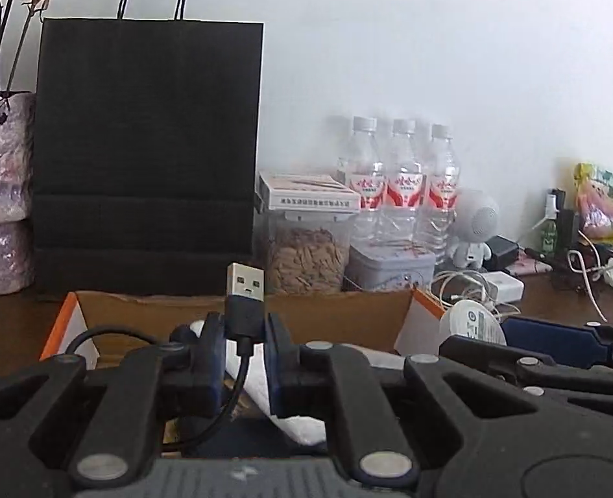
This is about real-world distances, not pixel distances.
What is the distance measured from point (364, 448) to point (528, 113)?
0.82 meters

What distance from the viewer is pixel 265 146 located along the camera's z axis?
650 millimetres

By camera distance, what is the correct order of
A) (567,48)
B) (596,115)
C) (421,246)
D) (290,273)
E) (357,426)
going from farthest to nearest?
(596,115) → (567,48) → (421,246) → (290,273) → (357,426)

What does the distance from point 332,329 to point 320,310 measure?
0.085 ft

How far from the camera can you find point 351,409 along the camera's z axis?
0.259 ft

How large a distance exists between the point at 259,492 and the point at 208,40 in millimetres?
508

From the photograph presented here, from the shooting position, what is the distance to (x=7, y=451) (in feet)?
0.18

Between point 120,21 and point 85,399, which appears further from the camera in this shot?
point 120,21

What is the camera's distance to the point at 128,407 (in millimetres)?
74

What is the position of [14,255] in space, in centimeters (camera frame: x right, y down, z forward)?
(-34.8, 1.4, 50.7)

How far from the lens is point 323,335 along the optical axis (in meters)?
0.47

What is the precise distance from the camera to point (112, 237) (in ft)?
1.70

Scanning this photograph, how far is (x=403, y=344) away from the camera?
48.0 cm

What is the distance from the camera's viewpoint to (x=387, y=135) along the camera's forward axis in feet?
2.20

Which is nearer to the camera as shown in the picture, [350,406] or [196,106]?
[350,406]

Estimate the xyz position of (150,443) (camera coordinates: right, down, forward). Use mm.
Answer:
(-23, 30, 67)

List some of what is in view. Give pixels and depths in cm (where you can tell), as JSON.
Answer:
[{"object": "disc", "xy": [473, 325], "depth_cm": 21.4}, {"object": "black paper bag", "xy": [148, 156], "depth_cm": 50.5}, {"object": "black USB cable", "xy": [246, 299]}]

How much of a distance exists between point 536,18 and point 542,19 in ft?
0.05
